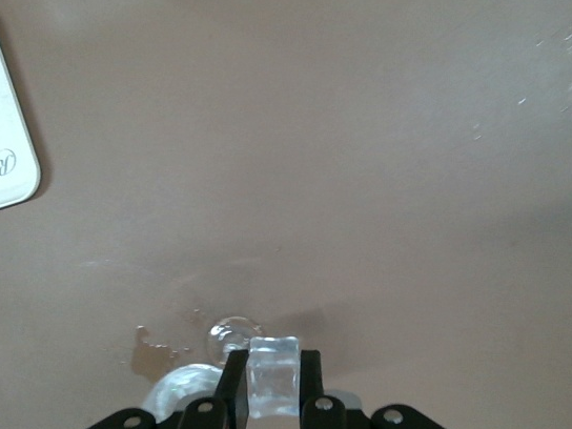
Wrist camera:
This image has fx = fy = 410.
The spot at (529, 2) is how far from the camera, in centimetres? About 39.3 centimetres
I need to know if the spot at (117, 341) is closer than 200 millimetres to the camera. No
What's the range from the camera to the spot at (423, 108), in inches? About 16.3 inches
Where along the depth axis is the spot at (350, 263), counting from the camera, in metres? About 0.438 metres
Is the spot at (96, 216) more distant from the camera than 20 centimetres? Yes
